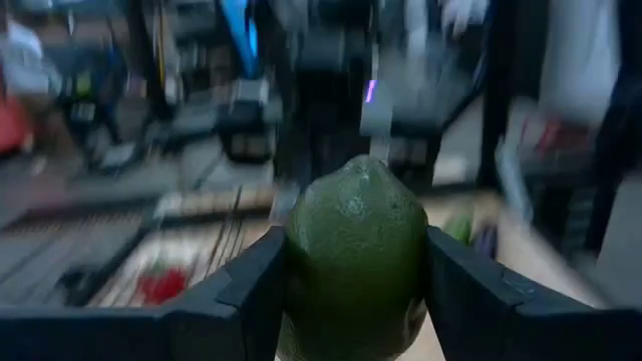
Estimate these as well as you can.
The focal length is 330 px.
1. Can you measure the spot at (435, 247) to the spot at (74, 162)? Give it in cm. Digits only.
531.5
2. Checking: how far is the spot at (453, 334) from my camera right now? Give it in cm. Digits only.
8.3
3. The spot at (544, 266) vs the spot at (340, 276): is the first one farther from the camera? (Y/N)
Y.
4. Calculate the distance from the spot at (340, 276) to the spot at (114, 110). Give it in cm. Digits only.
463.7
